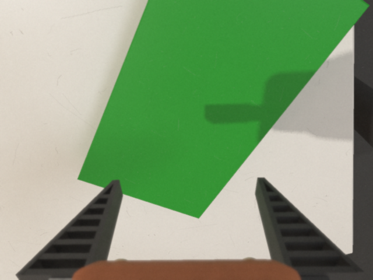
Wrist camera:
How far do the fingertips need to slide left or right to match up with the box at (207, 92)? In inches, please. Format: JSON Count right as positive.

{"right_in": 0.5}

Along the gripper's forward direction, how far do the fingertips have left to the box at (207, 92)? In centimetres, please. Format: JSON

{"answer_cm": 7.9}

